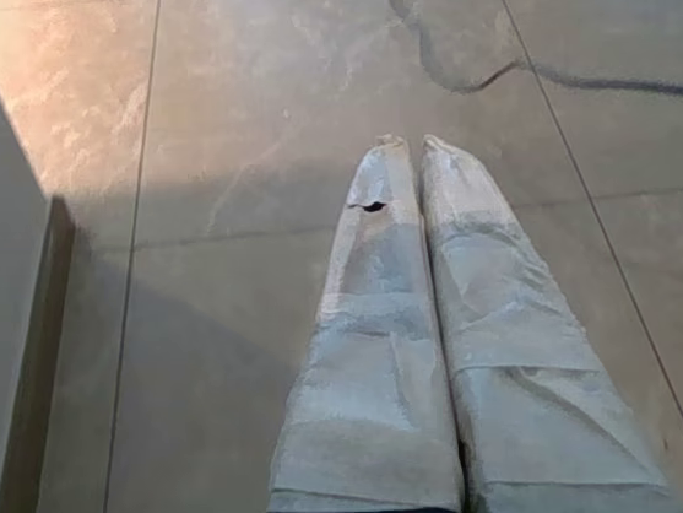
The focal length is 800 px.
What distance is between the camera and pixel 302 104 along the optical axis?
1.20 metres

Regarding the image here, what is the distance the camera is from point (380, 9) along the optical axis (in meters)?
1.36

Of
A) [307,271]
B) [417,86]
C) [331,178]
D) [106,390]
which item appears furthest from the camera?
[417,86]

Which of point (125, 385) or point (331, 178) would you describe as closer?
point (125, 385)

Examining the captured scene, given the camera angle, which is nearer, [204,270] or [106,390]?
[106,390]

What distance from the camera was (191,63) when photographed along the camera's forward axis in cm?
128.0

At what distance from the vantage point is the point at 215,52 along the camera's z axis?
4.256 ft

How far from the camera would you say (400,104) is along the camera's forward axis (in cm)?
119.2

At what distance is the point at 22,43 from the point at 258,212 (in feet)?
1.95

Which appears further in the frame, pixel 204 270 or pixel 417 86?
pixel 417 86

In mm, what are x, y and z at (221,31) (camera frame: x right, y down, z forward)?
(-204, -383, 1333)

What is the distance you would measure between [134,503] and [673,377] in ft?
1.93

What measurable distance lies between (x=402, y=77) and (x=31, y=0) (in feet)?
2.33

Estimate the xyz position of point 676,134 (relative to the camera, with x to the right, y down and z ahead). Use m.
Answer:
(0.481, -0.176, 1.128)

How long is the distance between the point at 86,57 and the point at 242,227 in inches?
19.11

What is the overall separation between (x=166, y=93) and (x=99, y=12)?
0.929 ft

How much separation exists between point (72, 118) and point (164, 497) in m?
0.64

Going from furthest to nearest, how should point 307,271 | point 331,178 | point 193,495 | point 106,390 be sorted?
1. point 331,178
2. point 307,271
3. point 106,390
4. point 193,495

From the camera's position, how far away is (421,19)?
4.390ft

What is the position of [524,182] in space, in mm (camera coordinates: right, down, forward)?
(249, -102, 1079)

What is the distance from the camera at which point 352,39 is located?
4.276ft

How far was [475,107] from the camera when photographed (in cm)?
118.1

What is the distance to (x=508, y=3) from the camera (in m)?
1.36
